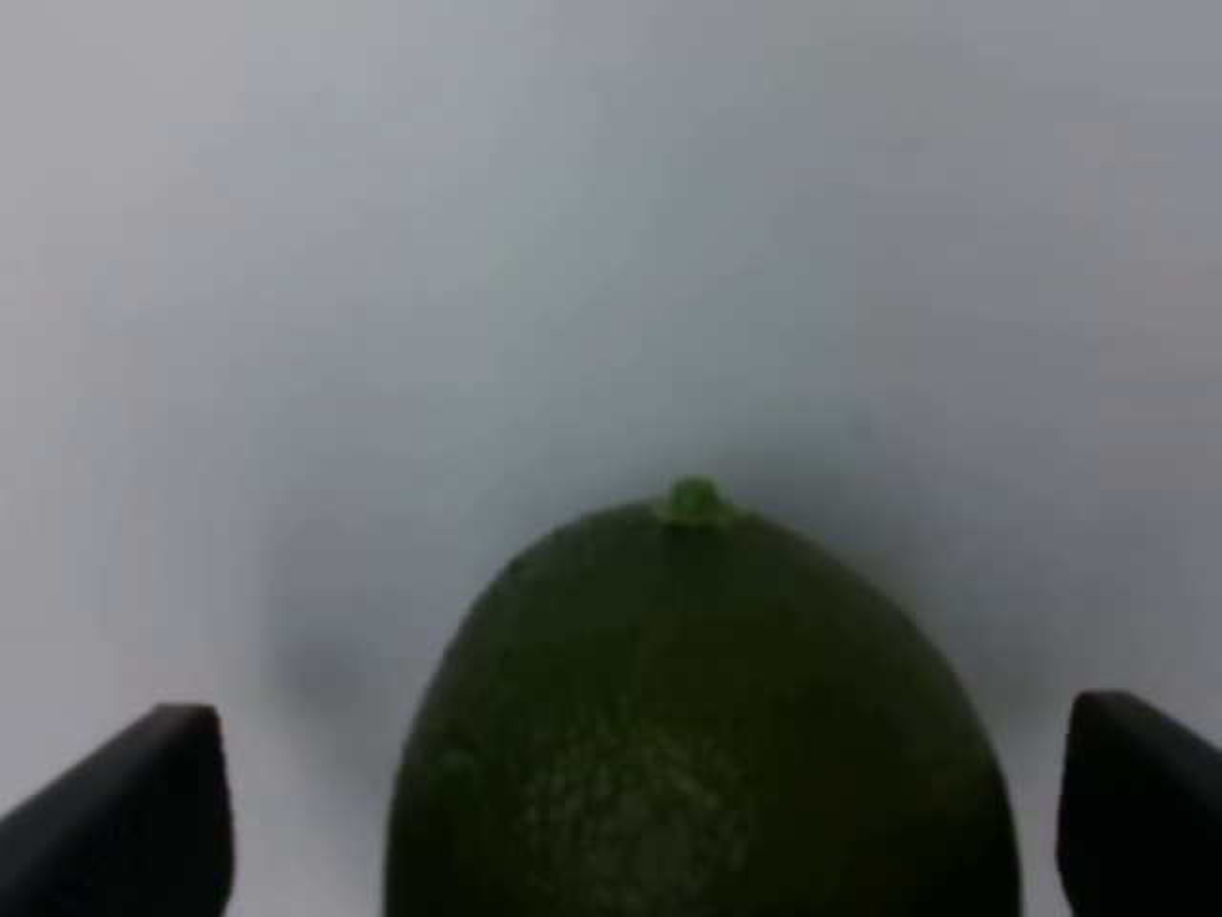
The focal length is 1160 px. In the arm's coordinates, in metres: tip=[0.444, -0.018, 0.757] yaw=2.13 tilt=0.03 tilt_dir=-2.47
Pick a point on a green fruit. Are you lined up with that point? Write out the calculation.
Green fruit: pixel (697, 736)
Where the gripper would land: (628, 620)
Error right in the picture: about 0.003 m
Error up in the picture: about 0.020 m (measured in the arm's xy plane; from this camera angle, the point appears below the landing spot)
Picture right, in the arm's axes = (cos(yaw), sin(yaw)) = (cos(2.13), sin(2.13)) = (-0.531, 0.848)
Picture up, in the arm's axes = (-sin(yaw), cos(yaw)) = (-0.848, -0.531)
Move = error right * picture right + error up * picture up = 0.003 * (-0.531, 0.848) + 0.020 * (-0.848, -0.531) = (-0.019, -0.008) m
Goal = tip + move = (0.444, -0.018) + (-0.019, -0.008) = (0.425, -0.026) m
Distance to move = sqrt((-0.019)^2 + (-0.008)^2) = 0.021 m
Lined up (within 0.02 m)? 0.021 >= 0.02, so no
